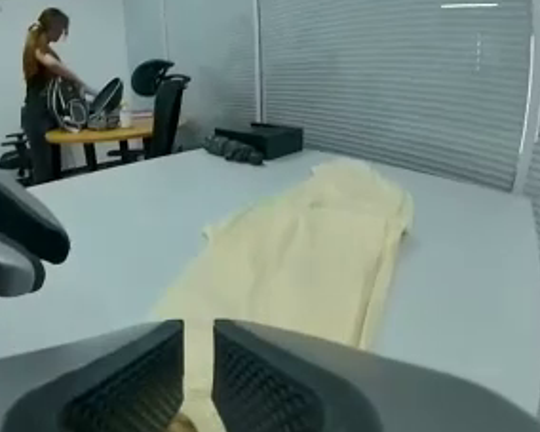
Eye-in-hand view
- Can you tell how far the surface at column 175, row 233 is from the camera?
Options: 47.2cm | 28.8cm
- 47.2cm
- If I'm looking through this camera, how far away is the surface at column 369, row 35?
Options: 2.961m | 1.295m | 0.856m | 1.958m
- 0.856m
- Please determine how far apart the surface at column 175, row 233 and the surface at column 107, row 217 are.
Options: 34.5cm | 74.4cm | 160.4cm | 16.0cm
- 16.0cm
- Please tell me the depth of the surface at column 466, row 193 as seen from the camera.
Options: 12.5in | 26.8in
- 26.8in
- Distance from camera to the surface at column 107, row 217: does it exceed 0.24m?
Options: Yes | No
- Yes
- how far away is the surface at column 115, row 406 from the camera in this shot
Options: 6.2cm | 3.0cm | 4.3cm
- 6.2cm
